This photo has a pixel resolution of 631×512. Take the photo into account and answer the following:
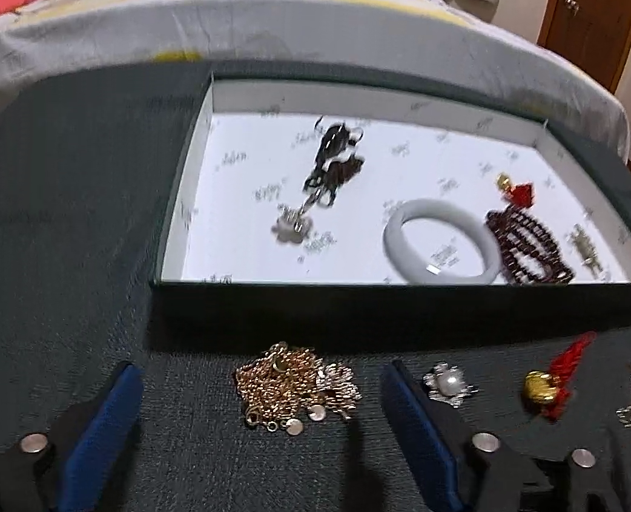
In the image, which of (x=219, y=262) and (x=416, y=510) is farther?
(x=219, y=262)

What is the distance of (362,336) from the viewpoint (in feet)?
0.522

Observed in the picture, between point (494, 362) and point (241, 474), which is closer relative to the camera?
point (241, 474)

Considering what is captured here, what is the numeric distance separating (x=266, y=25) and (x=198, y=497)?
0.525 metres

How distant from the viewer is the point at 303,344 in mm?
152

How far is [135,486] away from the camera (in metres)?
0.102

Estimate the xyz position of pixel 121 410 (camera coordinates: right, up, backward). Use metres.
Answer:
(-0.053, -0.043, -0.087)

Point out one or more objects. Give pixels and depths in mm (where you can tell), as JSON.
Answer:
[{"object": "gold-and-red charm", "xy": [550, 392], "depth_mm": 140}, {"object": "white bangle", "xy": [444, 250]}, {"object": "pearl brooch", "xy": [448, 387], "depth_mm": 142}, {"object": "shallow green box", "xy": [407, 298], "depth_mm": 140}, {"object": "black bead string", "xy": [333, 165]}]

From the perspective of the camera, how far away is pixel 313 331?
153 mm

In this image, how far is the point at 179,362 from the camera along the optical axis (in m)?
0.139

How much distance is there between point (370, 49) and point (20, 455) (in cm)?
54.7

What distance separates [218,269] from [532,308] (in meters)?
0.155

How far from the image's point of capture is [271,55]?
460 mm

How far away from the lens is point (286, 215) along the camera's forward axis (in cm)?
19.4

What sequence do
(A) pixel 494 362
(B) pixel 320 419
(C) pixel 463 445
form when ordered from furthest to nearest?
(A) pixel 494 362 → (B) pixel 320 419 → (C) pixel 463 445

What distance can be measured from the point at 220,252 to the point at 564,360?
7.23 inches

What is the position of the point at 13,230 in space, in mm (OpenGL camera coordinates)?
(-181, 18, -171)

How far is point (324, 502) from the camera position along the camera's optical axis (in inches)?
4.35
